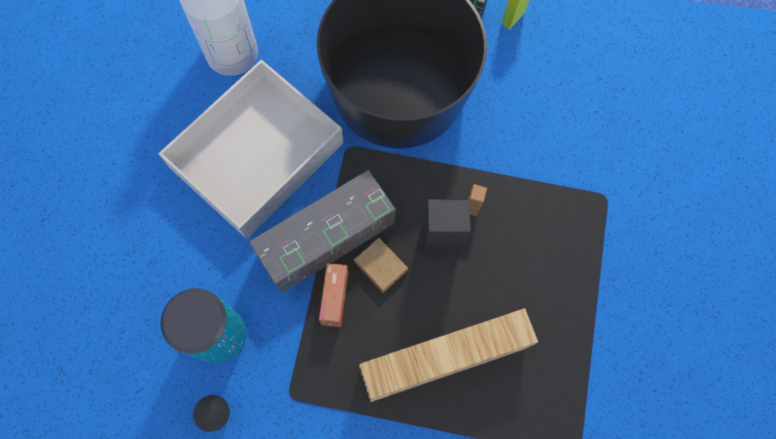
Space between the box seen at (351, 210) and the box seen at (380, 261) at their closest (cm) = 0.8 centimetres
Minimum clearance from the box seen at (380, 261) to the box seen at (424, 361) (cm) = 7.6 centimetres
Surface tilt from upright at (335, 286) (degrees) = 90 degrees
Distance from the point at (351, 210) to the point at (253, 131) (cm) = 18.9 centimetres
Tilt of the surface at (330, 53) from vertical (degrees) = 7 degrees
